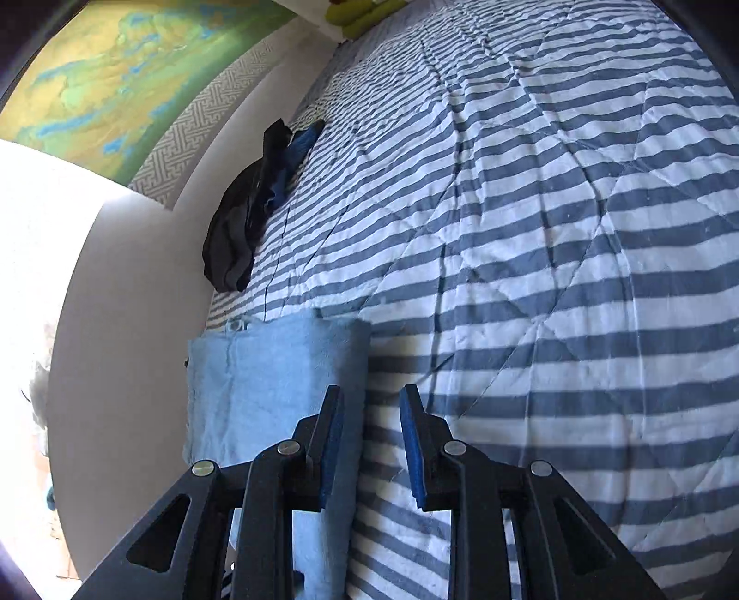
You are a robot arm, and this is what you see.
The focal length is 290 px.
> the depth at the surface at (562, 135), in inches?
Around 4.4 in.
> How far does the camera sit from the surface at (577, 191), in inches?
It's roughly 4.1 in from the lens.
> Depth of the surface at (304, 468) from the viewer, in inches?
I'd say 3.0 in.
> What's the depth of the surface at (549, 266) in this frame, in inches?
Looks like 4.4 in.
